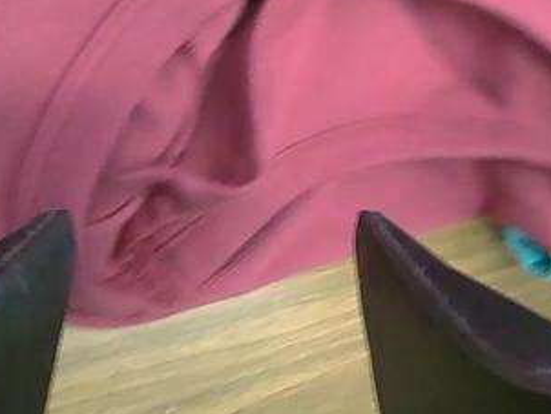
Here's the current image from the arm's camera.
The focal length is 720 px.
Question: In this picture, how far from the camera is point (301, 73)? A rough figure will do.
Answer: It's 21 centimetres away.

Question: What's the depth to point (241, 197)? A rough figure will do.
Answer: 22 centimetres or so.

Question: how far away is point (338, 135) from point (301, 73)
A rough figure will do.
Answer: 3 centimetres

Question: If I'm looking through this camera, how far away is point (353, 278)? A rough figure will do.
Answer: It's about 29 centimetres away.

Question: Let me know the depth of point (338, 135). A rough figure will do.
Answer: Somewhere near 23 centimetres.

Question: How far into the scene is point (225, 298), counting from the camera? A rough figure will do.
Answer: Close to 24 centimetres.

